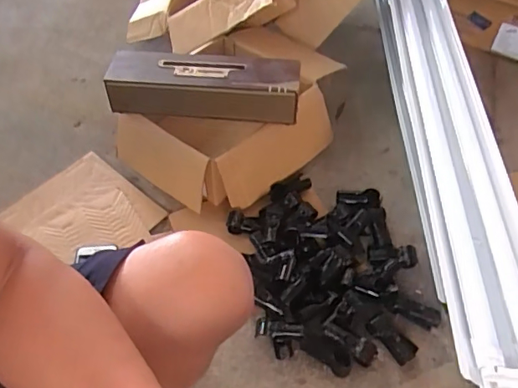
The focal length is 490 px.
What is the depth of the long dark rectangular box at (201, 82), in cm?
97.6
